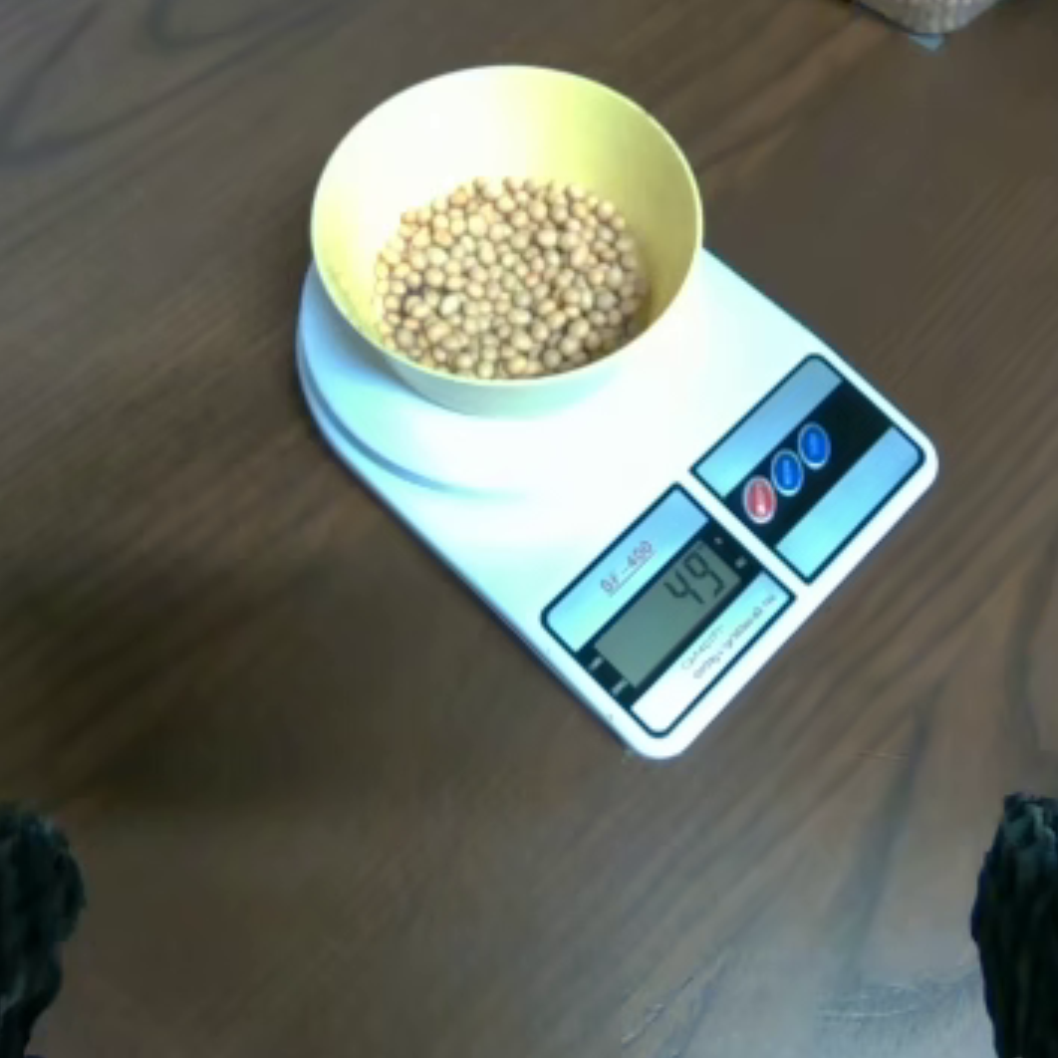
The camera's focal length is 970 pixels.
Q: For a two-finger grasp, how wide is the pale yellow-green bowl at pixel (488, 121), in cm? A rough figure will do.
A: Looks like 12 cm.
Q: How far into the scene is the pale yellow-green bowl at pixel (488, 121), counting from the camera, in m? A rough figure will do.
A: 0.33 m or so.
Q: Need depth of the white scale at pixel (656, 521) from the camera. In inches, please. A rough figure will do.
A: Looks like 13 in.
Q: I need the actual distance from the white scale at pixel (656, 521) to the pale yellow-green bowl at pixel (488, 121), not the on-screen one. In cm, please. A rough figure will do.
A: Around 15 cm, point to point.
